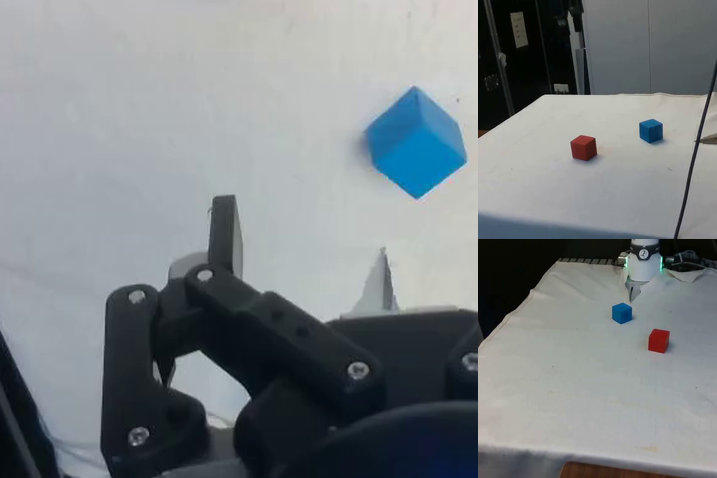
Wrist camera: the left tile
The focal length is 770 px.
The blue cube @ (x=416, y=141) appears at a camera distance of 53.9cm.
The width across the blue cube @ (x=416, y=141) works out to 6.8cm.
